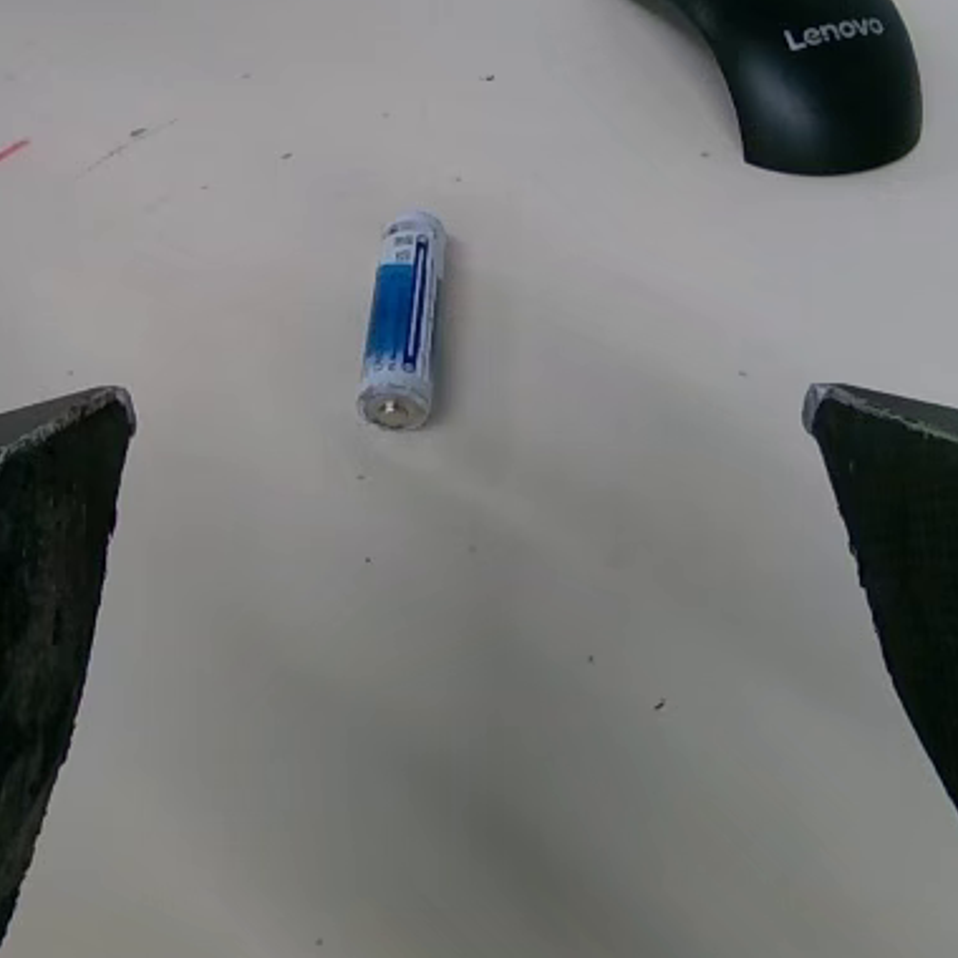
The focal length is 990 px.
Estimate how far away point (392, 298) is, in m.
0.191
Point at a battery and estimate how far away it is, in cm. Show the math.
Location: (404, 318)
Endpoints: (369, 316), (437, 323)
Apparent span = √((437 − 369)² + (323 − 316)²) = 68 px
Real span ≈ 1.3 cm
Depth = focal length × real span ÷ apparent span = 990 × 1.3 ÷ 68 = 18.9 cm
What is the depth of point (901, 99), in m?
0.235
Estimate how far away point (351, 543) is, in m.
0.169
